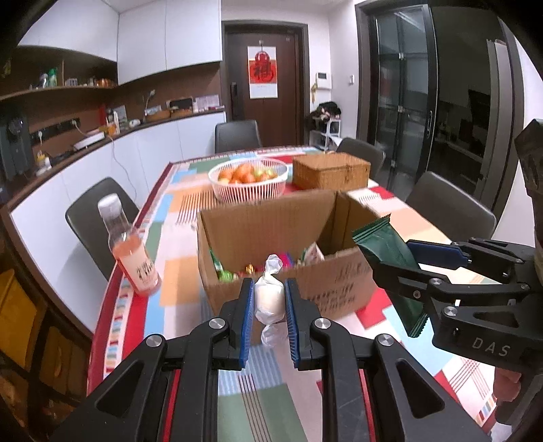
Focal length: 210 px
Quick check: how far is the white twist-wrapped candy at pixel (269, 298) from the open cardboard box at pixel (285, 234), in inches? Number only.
9.4

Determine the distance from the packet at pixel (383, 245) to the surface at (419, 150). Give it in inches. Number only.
65.5

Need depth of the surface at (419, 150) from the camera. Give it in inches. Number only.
48.0

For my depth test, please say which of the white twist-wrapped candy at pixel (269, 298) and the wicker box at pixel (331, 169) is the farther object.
wicker box

